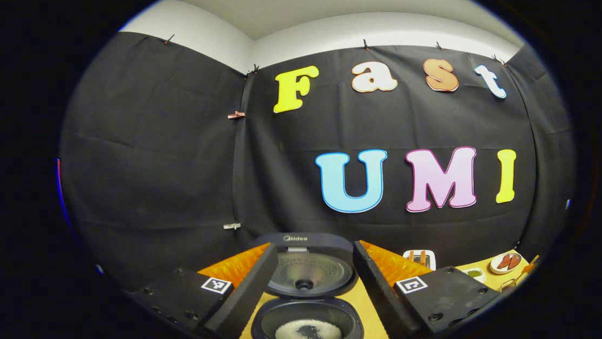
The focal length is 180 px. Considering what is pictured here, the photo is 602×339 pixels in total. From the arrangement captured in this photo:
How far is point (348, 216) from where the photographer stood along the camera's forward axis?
710mm

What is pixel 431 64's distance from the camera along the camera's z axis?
0.56 meters

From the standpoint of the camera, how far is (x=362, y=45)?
2.623 feet

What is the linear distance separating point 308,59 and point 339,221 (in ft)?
3.65

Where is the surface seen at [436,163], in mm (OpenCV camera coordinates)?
(566, -23, 563)

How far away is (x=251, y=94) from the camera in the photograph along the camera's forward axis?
108.6cm

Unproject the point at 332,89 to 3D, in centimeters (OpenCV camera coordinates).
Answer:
(16.3, -49.1, 82.6)

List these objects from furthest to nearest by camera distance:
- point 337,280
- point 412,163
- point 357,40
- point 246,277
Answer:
point 357,40
point 412,163
point 337,280
point 246,277

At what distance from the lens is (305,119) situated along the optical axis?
0.88 metres

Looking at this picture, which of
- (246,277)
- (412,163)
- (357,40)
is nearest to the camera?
(246,277)

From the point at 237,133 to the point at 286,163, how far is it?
40.6 centimetres

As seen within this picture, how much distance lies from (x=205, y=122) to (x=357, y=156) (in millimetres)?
822

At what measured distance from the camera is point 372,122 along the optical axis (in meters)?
0.72

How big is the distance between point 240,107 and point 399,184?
1.08 meters

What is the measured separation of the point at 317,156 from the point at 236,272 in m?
0.76

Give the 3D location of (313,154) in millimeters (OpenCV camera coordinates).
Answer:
(61, -82, 831)

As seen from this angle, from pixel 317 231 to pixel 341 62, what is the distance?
107.3 cm

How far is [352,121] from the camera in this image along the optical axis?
0.76 meters

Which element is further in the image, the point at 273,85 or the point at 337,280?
the point at 273,85

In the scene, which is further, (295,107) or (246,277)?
(295,107)

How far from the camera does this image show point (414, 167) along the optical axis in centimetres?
61.1

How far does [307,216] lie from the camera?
0.79 m

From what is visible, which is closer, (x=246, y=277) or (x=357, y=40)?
(x=246, y=277)
